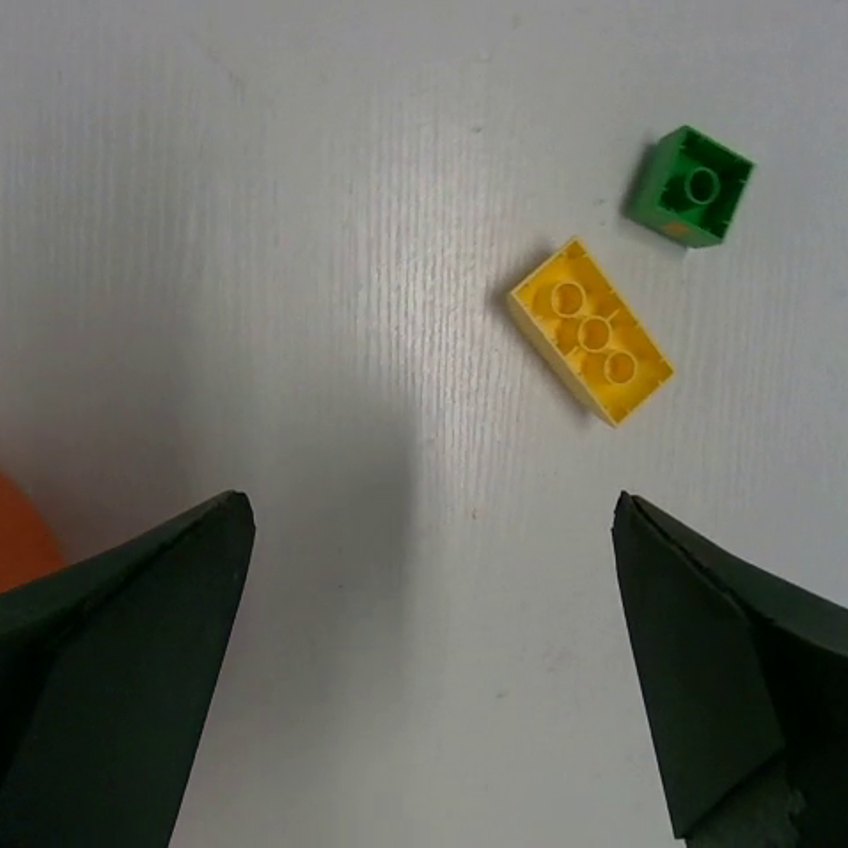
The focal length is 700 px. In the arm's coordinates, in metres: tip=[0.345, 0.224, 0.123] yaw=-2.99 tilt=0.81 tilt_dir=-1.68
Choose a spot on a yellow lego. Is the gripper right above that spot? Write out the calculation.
Yellow lego: pixel (568, 307)
Spot straight below the gripper: (364, 442)
Offset right in the image ≈ 0.071 m
Offset up in the image ≈ 0.050 m
Image right, in the arm's axes = (cos(yaw), sin(yaw)) = (cos(-2.99), sin(-2.99)) = (-0.989, -0.151)
Image up, in the arm's axes = (-sin(yaw), cos(yaw)) = (0.151, -0.989)
Move = offset right × image right + offset up × image up = 0.071 × (-0.989, -0.151) + 0.050 × (0.151, -0.989) = (-0.063, -0.060) m
Target = tip + move = (0.345, 0.224) + (-0.063, -0.060) = (0.282, 0.164) m
Distance to move = √((-0.063)² + (-0.060)²) = 0.087 m
Lined up (within 0.02 m)? 0.087 ≥ 0.02, so no
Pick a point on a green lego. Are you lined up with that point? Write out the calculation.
Green lego: pixel (690, 183)
Spot straight below the gripper: (364, 442)
Offset right in the image ≈ 0.120 m
Offset up in the image ≈ 0.097 m
Image right, in the arm's axes = (cos(yaw), sin(yaw)) = (cos(-2.99), sin(-2.99)) = (-0.989, -0.151)
Image up, in the arm's axes = (-sin(yaw), cos(yaw)) = (0.151, -0.989)
Move = offset right × image right + offset up × image up = 0.120 × (-0.989, -0.151) + 0.097 × (0.151, -0.989) = (-0.104, -0.114) m
Target = tip + move = (0.345, 0.224) + (-0.104, -0.114) = (0.241, 0.110) m
Distance to move = √((-0.104)² + (-0.114)²) = 0.154 m
Lined up (within 0.02 m)? 0.154 ≥ 0.02, so no
